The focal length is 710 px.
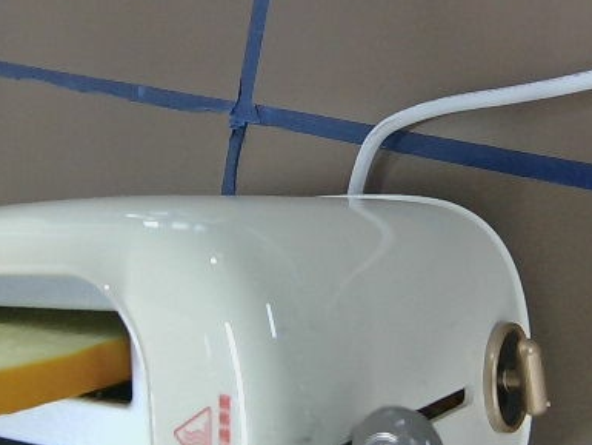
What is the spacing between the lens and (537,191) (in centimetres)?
28.3

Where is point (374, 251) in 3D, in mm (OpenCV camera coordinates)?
(23, 9, 207)

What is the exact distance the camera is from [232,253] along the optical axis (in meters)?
0.179

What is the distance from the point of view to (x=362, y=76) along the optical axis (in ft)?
1.098

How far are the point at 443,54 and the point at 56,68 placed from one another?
10.70 inches

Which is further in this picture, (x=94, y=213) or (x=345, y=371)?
(x=94, y=213)

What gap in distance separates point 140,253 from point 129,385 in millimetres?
48

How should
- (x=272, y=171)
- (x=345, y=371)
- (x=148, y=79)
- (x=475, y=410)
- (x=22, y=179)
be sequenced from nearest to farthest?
(x=345, y=371) < (x=475, y=410) < (x=272, y=171) < (x=148, y=79) < (x=22, y=179)

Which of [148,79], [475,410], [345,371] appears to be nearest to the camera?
[345,371]

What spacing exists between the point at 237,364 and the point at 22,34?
0.398m

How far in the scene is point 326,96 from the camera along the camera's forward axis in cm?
34.7

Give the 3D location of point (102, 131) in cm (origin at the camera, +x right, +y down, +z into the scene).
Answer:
(-11.6, -5.5, 44.7)

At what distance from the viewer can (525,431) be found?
0.267m

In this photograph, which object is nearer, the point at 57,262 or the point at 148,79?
the point at 57,262

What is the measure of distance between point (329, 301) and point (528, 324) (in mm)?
119

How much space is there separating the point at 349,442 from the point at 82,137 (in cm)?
33.9

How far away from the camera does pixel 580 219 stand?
0.272 meters

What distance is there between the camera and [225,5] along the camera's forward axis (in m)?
0.386

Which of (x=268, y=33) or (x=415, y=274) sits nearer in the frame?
(x=415, y=274)

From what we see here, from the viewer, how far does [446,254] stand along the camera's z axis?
0.776 ft

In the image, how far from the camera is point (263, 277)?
17.5cm

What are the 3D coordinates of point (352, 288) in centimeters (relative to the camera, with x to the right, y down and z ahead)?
(1.5, 1.8, 19.0)

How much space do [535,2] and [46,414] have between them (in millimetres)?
235
